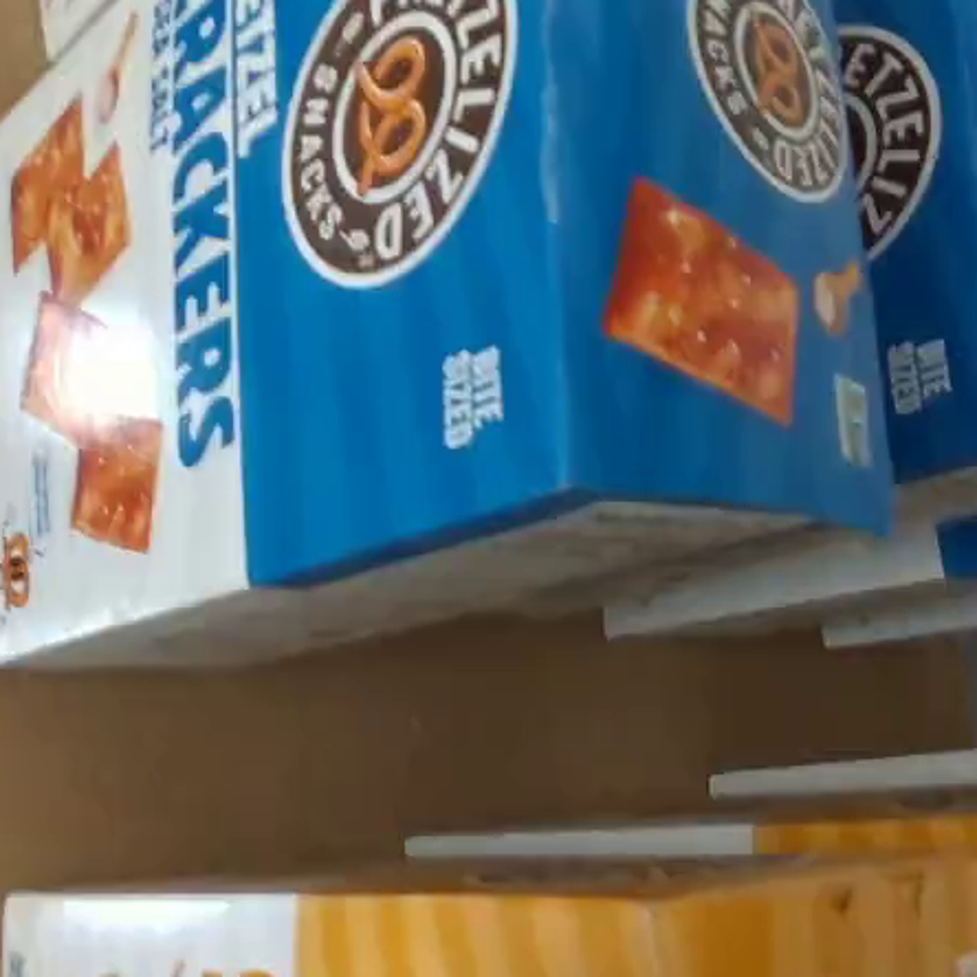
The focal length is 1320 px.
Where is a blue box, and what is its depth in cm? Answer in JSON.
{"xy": [549, 271], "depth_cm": 17.6}
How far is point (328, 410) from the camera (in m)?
0.213
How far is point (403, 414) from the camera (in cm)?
19.7
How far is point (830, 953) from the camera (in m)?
0.165
